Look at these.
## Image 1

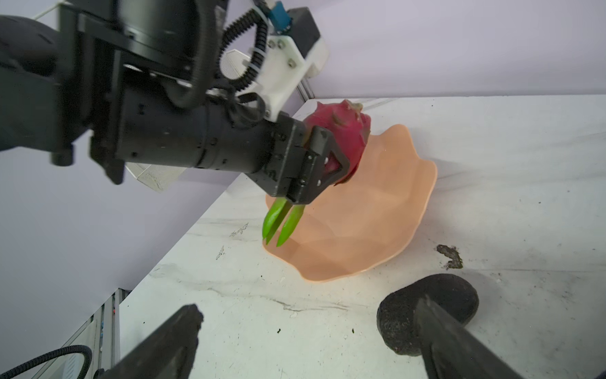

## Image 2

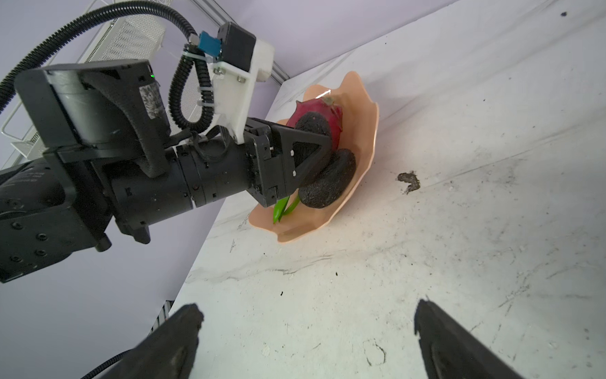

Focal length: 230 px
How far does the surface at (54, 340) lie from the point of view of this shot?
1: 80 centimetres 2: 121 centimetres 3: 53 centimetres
3: 53 centimetres
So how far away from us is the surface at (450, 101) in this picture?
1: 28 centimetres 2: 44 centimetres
1: 28 centimetres
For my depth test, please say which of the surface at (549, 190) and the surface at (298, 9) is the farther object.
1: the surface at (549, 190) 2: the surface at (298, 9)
2: the surface at (298, 9)
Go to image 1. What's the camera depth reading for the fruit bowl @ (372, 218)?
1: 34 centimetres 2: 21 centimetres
1: 34 centimetres
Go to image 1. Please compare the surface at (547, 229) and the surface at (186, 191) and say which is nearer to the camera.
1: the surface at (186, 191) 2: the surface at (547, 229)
2: the surface at (547, 229)
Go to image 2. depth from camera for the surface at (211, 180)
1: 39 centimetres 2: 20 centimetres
2: 20 centimetres
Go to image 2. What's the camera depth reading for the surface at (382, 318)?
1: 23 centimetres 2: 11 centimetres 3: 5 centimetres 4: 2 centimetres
1: 23 centimetres
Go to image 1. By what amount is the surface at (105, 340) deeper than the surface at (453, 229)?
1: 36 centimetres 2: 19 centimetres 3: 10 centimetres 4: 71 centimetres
2: 19 centimetres
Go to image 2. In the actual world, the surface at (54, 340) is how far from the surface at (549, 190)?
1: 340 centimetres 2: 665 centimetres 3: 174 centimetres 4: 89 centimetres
4: 89 centimetres
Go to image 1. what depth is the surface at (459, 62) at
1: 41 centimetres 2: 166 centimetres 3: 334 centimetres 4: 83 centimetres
1: 41 centimetres
